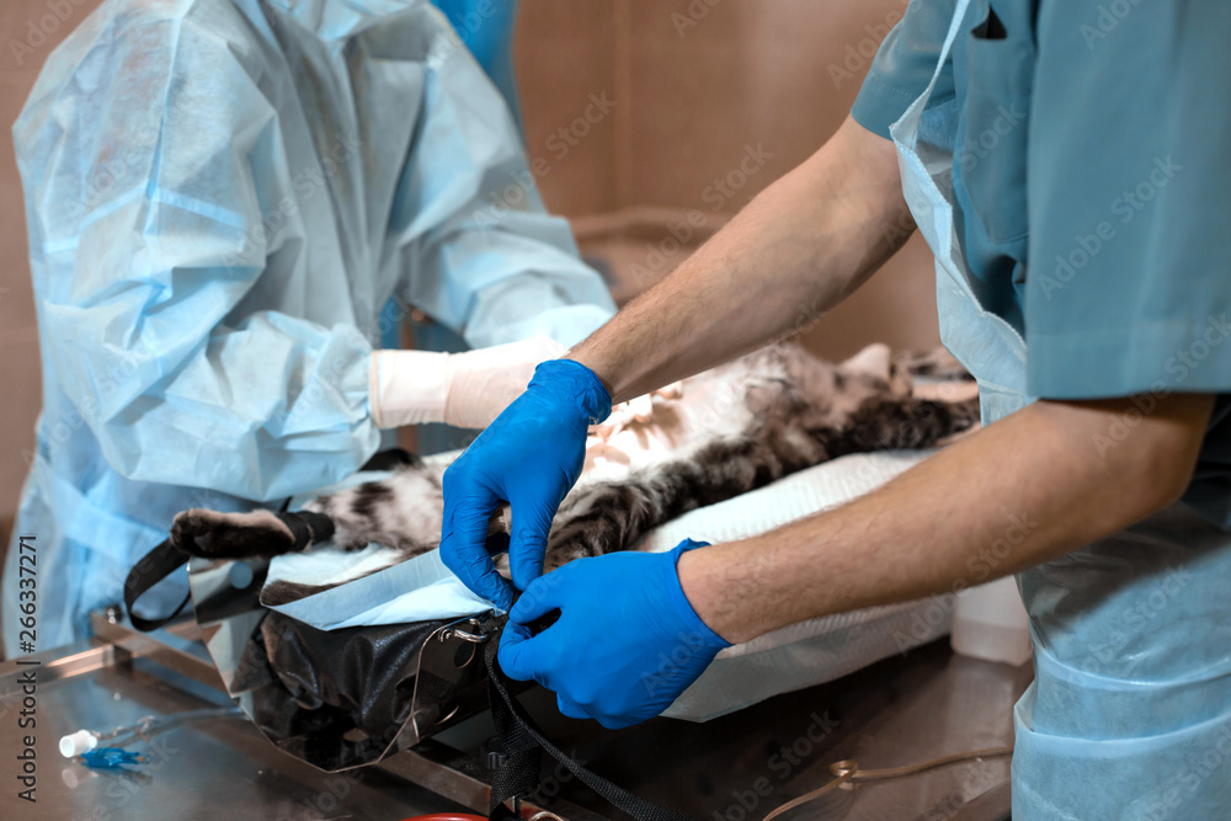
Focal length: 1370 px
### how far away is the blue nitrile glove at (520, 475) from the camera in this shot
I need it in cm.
Maybe 88.6 centimetres.

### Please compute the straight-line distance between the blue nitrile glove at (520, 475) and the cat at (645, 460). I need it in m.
My estimate is 0.261 metres.

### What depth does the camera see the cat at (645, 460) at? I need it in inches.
Its depth is about 44.6 inches.

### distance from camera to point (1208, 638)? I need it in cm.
About 77.2 centimetres from the camera.

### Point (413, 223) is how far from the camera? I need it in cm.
Roughly 144.0 centimetres from the viewpoint.

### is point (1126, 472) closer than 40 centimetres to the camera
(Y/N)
N

